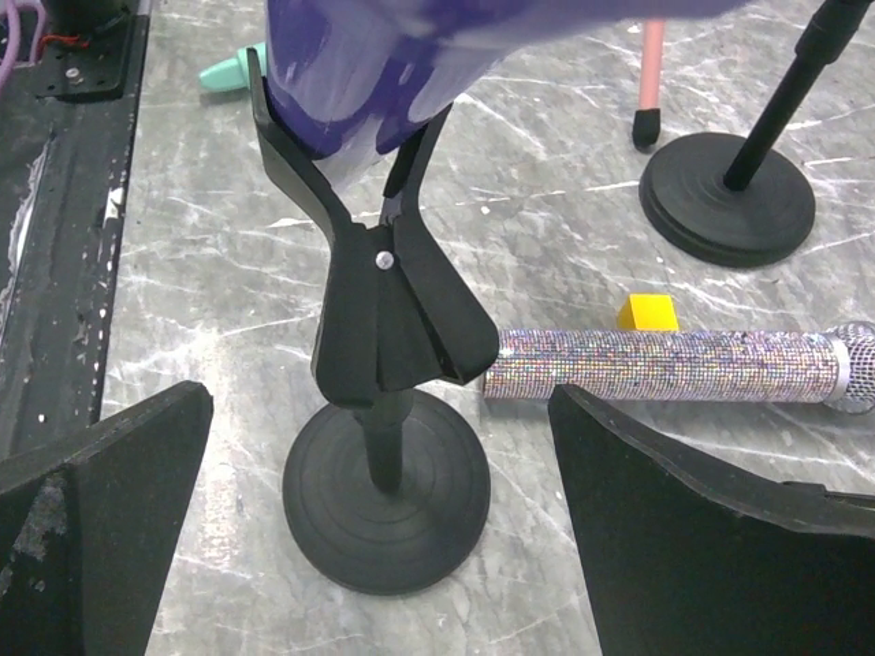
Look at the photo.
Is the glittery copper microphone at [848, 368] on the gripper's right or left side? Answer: right
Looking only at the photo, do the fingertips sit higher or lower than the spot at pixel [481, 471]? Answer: higher
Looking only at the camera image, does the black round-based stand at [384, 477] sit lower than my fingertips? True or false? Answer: true
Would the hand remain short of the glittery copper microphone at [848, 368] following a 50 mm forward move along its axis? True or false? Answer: true
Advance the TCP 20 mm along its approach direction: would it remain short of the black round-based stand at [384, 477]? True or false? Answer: true
